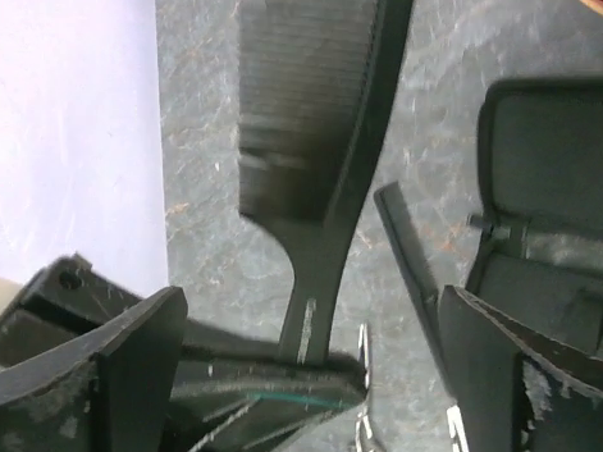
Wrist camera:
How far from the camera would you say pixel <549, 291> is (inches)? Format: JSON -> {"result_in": 12.8}
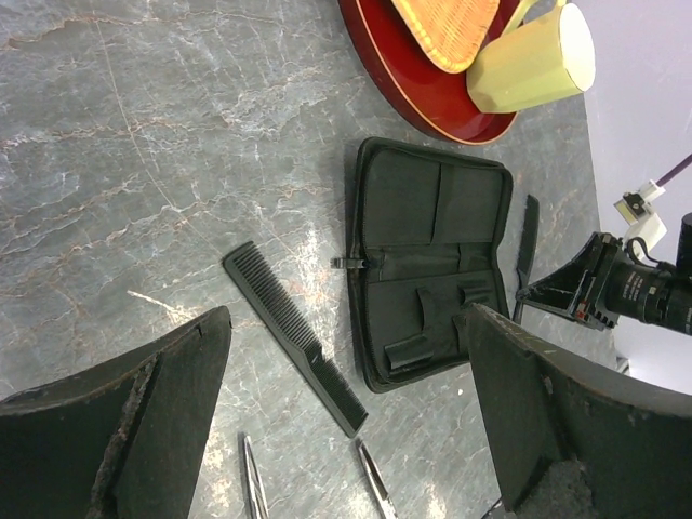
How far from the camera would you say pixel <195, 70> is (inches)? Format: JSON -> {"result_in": 11.0}
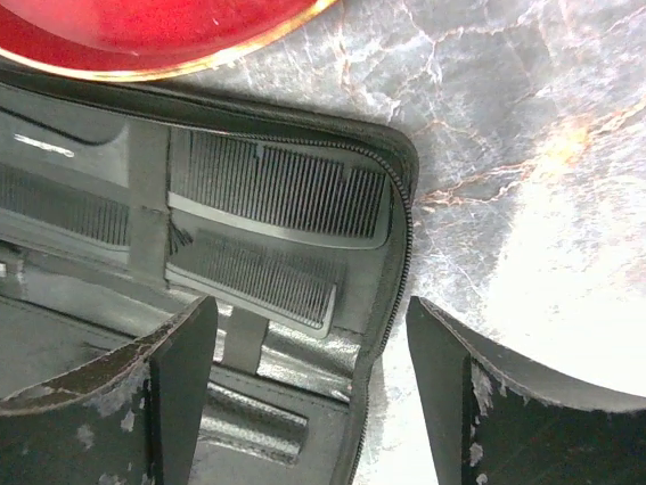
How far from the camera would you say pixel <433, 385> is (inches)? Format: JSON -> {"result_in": 4.7}
